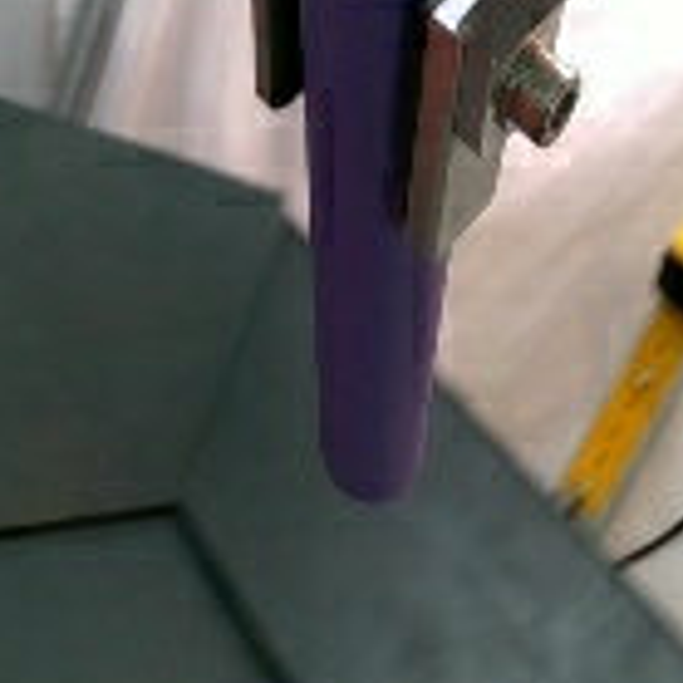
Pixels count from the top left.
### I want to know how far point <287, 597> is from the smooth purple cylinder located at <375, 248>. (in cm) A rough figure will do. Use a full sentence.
The smooth purple cylinder located at <375, 248> lies at a distance from point <287, 597> of about 41 cm.

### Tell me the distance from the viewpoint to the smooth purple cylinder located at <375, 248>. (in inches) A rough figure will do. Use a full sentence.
The distance between the lens and the smooth purple cylinder located at <375, 248> is 6 in.

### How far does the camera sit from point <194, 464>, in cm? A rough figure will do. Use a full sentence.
Point <194, 464> lies at roughly 59 cm from the camera.

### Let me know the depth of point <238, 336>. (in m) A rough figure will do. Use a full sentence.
Looking through the camera, point <238, 336> is about 0.64 m away.

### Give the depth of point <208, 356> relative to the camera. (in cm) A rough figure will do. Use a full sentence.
The distance between the lens and point <208, 356> is 61 cm.

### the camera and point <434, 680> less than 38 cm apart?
no

